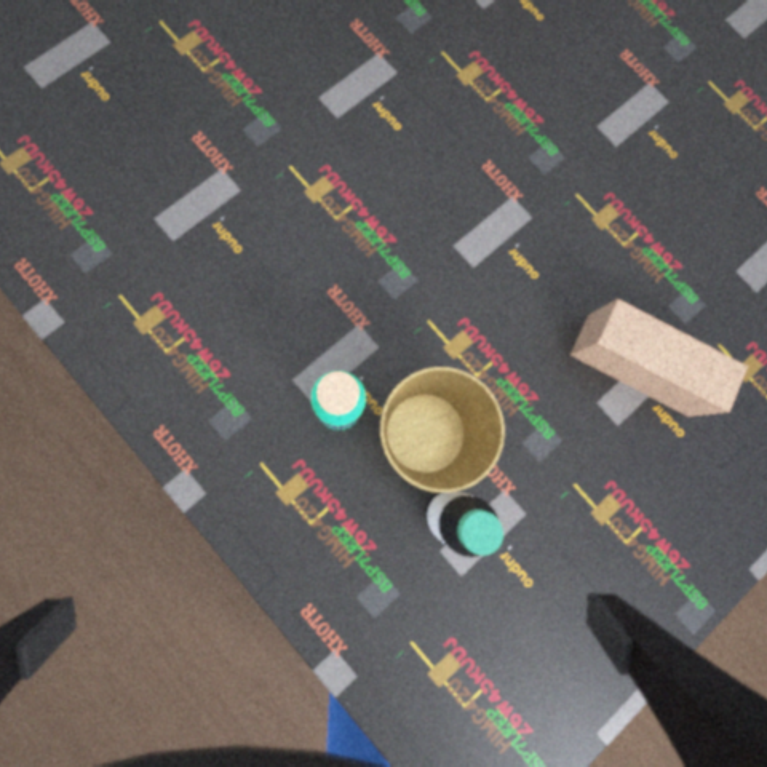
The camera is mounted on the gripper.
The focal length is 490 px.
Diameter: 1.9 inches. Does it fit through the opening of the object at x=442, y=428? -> Yes
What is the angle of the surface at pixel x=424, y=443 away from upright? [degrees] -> 90 deg
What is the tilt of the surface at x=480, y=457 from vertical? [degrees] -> 7 deg
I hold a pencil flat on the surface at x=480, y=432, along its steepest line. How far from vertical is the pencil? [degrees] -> 8 deg
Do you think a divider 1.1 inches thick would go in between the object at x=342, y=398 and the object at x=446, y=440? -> No
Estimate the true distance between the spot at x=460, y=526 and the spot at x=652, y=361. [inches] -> 9.3 inches
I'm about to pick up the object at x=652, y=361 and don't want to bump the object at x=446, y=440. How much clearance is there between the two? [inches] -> 4.7 inches
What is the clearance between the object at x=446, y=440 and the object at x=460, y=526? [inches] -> 0.3 inches
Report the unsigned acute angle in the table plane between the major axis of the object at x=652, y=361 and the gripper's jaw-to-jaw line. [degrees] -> 28 deg
